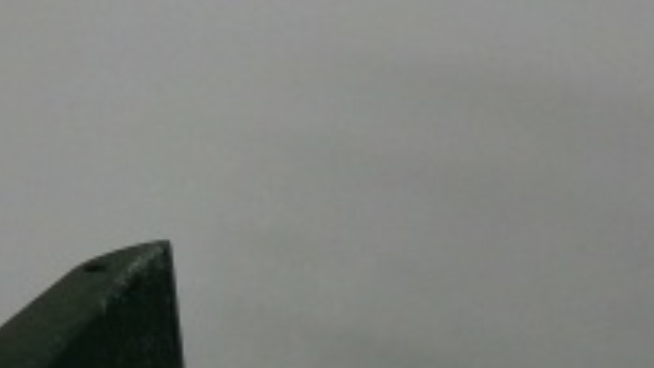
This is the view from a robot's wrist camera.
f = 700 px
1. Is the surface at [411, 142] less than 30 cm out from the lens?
yes
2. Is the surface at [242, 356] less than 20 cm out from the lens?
yes
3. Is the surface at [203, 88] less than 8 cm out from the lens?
no
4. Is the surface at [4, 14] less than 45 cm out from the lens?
yes
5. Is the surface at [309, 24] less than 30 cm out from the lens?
yes
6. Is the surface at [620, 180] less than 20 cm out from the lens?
yes
